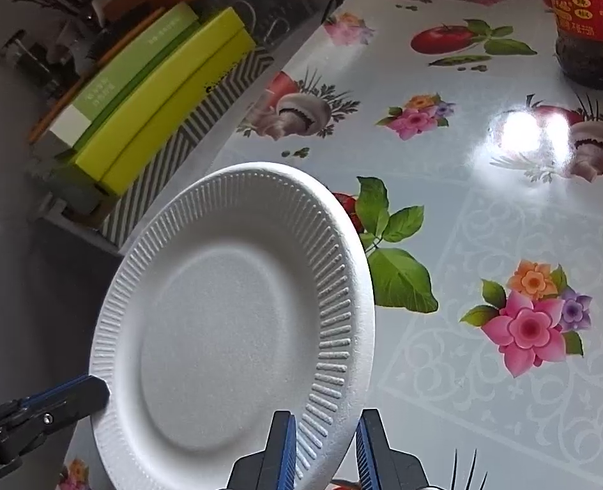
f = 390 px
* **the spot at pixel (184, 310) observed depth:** 18.8 centimeters
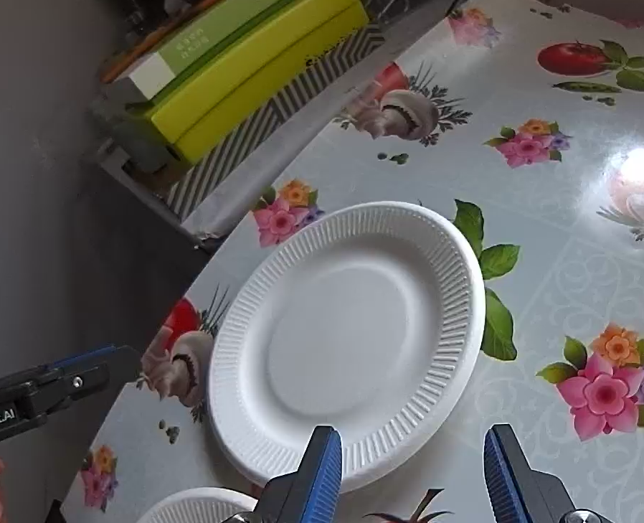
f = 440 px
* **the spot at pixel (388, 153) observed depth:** 33.3 centimeters
